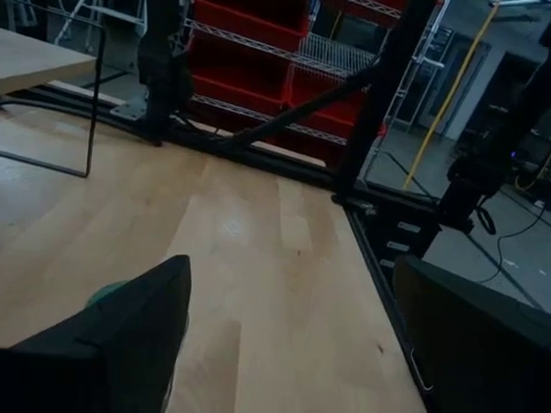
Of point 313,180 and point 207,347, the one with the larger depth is point 313,180.
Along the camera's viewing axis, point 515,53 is 429.4 cm out.
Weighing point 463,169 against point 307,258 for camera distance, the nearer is point 307,258.
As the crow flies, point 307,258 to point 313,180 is 27.1 cm.
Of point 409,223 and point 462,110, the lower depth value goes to point 409,223.
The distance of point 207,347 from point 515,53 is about 520.6 cm.
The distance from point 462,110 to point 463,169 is 425.5 cm.
